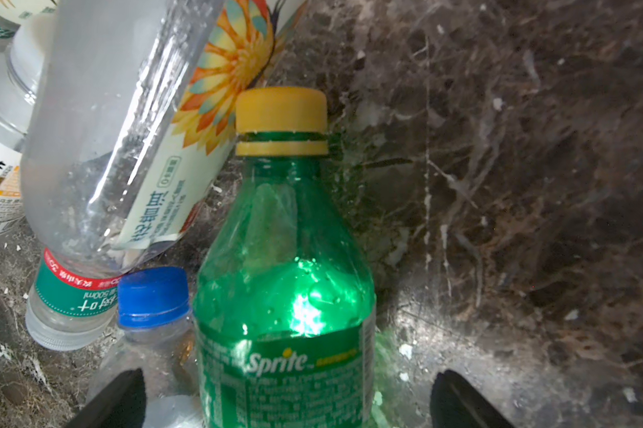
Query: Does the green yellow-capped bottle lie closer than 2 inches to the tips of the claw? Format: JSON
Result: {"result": true}
